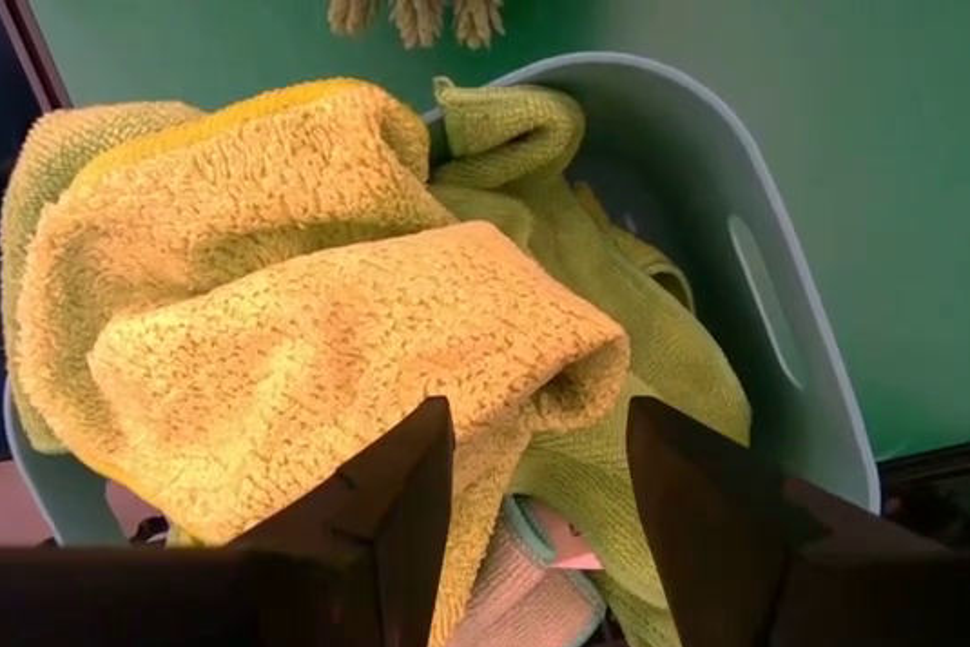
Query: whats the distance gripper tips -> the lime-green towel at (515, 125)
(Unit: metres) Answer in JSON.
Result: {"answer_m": 0.093}
